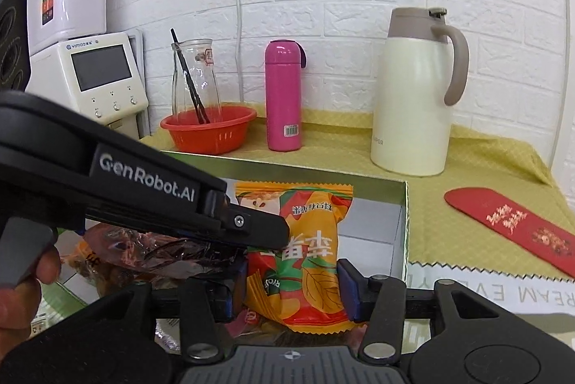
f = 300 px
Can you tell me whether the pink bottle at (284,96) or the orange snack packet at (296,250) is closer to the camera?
The orange snack packet is nearer the lens.

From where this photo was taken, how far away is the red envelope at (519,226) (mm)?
Approximately 298 mm.

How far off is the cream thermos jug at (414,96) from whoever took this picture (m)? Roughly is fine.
It's roughly 0.40 m from the lens.

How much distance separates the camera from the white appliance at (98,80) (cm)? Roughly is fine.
Maybe 56 cm.

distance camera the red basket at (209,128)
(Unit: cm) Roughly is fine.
48 cm.

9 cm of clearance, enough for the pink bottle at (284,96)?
Yes

